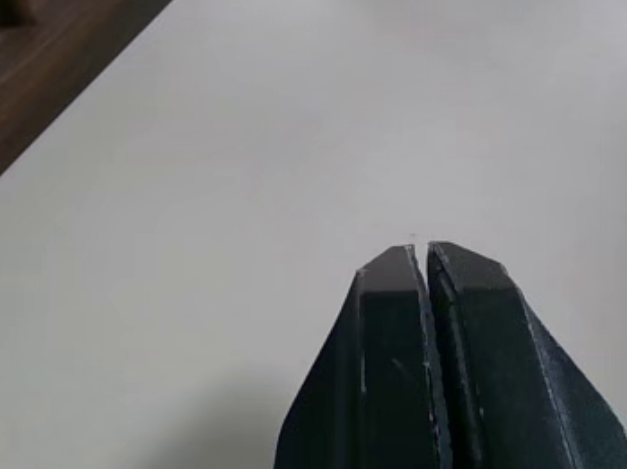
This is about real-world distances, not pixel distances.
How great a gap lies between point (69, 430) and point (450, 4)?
7.25 inches

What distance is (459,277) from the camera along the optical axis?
82mm

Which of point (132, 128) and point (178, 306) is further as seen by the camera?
point (132, 128)

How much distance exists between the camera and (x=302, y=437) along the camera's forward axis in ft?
0.221

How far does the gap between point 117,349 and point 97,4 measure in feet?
0.338

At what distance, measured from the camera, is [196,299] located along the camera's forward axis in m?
0.142

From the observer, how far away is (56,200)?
0.159m

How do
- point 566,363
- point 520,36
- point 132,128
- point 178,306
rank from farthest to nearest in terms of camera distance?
point 520,36 → point 132,128 → point 178,306 → point 566,363

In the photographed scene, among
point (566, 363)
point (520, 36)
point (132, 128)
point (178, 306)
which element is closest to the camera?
point (566, 363)

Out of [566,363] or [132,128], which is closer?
[566,363]

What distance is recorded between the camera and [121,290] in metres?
0.143

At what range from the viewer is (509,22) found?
0.233 meters

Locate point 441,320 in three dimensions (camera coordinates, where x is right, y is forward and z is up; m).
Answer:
(0.014, 0.078, -0.009)

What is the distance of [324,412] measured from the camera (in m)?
0.068

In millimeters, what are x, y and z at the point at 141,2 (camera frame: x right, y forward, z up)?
(-50, 205, 67)

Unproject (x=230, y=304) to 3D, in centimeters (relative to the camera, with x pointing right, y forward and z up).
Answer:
(-1.6, 14.2, -1.4)

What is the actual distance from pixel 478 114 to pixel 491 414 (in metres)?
0.143

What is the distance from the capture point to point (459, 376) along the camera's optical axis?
6.9 centimetres

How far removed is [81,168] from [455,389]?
0.123 meters

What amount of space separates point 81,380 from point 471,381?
8.3 centimetres

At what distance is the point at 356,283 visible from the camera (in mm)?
83

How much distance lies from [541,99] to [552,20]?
5.2 cm
